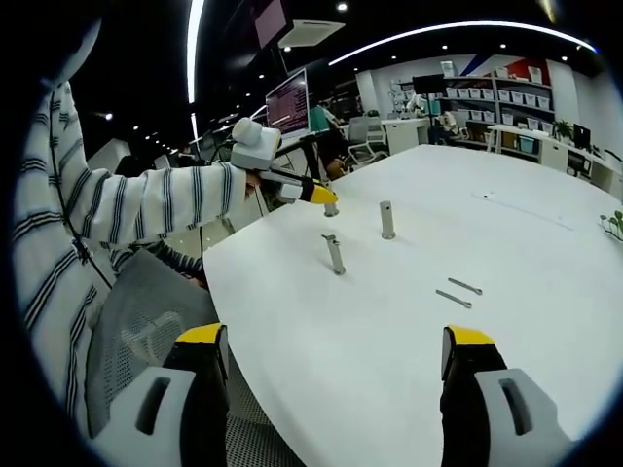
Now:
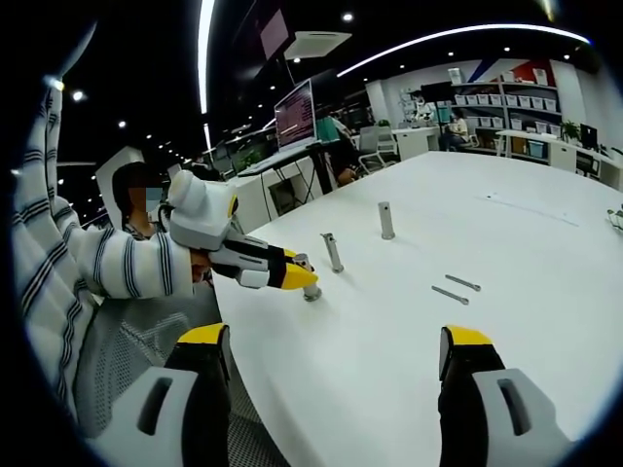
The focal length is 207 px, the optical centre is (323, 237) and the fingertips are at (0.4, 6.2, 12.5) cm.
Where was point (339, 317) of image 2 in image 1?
[341, 319]
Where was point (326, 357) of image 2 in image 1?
[327, 358]
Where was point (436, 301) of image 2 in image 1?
[440, 304]
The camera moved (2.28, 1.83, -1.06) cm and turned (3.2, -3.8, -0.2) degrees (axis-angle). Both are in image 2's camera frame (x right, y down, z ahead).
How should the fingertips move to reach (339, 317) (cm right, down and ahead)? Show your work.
Match in image 1: (341, 319)
Lens distortion: too large to triangulate
Estimated depth ≈ 23.4 cm
Right of the camera ≈ 1.9 cm
Down from the camera ≈ 9.6 cm
Offset = (right, down, depth) - fingertips = (1.9, 9.6, 23.4) - (0.4, 6.2, 12.5) = (1.5, 3.4, 10.9) cm
If I closed now, would that point be between the fingertips? no
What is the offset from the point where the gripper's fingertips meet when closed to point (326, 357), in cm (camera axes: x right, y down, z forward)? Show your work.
Match in image 1: (327, 358)
Lens distortion: too large to triangulate
Estimated depth ≈ 19.0 cm
Right of the camera ≈ 0.3 cm
Down from the camera ≈ 12.5 cm
Offset = (right, down, depth) - fingertips = (0.3, 12.5, 19.0) - (0.4, 6.2, 12.5) = (-0.1, 6.3, 6.5) cm
If I closed now, would that point be between the fingertips? no
